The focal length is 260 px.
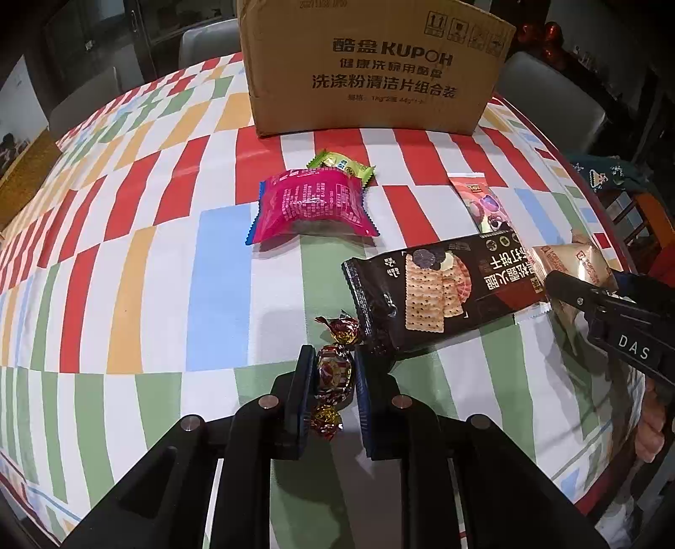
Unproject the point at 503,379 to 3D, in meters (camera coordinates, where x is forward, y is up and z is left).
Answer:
(0.123, -0.054, -0.100)

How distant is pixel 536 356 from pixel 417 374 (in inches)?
3.55

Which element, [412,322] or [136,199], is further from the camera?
[136,199]

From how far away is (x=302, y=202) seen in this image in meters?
0.14

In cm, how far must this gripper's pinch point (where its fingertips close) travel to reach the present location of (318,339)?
1.1

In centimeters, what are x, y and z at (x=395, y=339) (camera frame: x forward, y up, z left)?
(11.9, -2.5, -2.9)

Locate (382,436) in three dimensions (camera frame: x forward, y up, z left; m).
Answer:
(0.064, -0.042, -0.014)

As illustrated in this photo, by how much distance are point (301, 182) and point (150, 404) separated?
158mm

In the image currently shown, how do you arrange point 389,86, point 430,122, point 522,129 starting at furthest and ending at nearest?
point 522,129
point 430,122
point 389,86

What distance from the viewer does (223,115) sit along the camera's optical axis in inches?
9.12

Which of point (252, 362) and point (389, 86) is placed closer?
point (252, 362)

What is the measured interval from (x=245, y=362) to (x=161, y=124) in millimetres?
333

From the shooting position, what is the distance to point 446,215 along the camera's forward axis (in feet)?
0.56

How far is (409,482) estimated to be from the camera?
45mm

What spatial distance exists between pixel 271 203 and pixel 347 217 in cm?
4.7

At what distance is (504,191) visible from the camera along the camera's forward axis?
191 mm

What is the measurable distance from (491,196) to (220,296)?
0.21 metres

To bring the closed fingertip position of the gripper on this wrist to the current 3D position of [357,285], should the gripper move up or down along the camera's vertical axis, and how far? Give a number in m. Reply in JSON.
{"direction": "up", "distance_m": 0.036}

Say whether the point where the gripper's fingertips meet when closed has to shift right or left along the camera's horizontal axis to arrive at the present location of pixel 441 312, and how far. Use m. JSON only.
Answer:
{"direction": "right", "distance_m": 0.053}

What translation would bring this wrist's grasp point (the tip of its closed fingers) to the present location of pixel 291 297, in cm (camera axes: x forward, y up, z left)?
(1.1, 2.9, 2.3)

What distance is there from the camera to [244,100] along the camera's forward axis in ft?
0.81

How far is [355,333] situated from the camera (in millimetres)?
123

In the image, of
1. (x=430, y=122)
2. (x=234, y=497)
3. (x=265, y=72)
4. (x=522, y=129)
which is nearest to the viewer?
(x=234, y=497)

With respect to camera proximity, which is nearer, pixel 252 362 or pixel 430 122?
pixel 252 362

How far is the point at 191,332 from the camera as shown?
0.428 feet

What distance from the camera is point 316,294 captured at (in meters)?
0.14

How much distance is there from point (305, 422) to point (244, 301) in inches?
3.41
